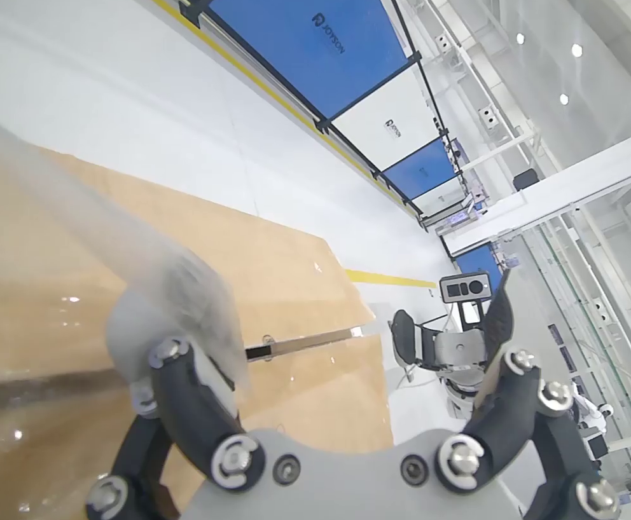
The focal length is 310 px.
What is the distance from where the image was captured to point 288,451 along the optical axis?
0.207 ft

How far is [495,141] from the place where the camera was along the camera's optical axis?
5530 millimetres

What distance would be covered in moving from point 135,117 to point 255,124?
88.6cm

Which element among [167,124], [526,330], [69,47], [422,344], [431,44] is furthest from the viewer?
[431,44]

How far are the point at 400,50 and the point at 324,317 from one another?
9.409ft

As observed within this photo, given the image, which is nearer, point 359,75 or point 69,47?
point 69,47

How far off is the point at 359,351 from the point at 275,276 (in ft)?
0.373

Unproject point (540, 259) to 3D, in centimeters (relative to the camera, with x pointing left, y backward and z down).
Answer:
(-475.0, -585.6, -0.2)

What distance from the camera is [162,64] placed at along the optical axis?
1.496 metres

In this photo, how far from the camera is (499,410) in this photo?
6.6 centimetres

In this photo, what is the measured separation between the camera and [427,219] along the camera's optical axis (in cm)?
520.3

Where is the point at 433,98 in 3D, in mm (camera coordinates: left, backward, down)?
(-1210, -2975, -1674)

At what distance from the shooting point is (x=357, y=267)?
244.0cm

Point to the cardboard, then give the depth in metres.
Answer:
(292, 278), 0.263 metres

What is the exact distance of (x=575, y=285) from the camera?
5441mm

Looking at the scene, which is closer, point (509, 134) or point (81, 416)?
point (81, 416)

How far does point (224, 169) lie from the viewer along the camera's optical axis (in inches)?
61.77

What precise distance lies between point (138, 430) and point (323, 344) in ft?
0.586
